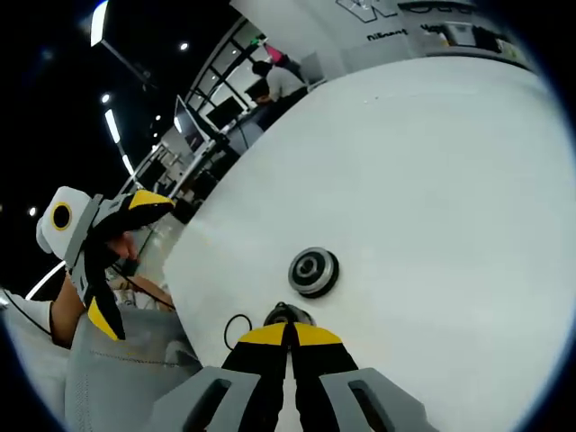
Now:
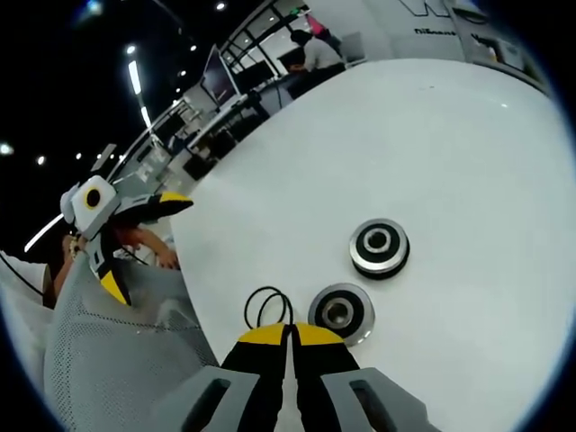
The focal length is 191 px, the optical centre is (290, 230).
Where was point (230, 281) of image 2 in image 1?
[213, 314]
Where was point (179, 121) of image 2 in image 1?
[160, 167]
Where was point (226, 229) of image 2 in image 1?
[207, 271]
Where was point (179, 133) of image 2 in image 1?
[162, 179]
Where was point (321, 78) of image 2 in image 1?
[285, 108]
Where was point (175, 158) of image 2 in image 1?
hidden
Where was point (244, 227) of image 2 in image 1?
[220, 268]
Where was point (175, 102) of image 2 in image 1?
[154, 147]
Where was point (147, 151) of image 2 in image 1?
hidden
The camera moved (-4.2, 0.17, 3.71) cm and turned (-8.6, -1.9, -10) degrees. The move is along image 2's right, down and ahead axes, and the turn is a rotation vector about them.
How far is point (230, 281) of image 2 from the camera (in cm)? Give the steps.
Match in image 1: (213, 314)
Lens distortion: too large to triangulate
Depth by eye ~ 19.5 cm
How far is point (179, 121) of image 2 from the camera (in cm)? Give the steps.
Match in image 1: (160, 167)
Lens distortion: too large to triangulate
Depth by eye ~ 264.0 cm
